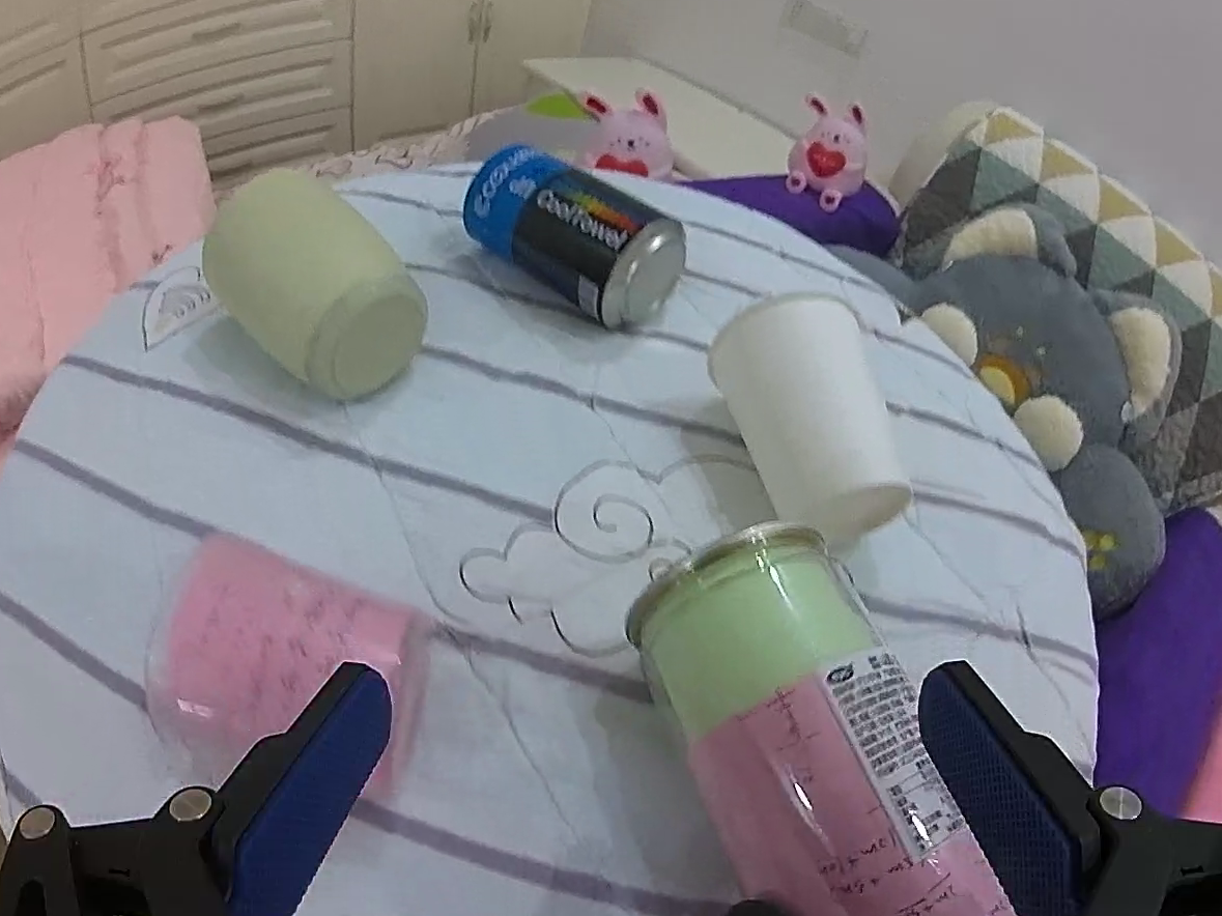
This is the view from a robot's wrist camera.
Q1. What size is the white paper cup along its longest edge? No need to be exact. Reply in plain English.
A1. Best guess, 10 centimeters.

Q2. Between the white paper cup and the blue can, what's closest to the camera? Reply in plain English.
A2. The white paper cup is the nearer one.

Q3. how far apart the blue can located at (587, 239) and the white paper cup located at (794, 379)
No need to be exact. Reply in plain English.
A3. It's about 12 centimeters.

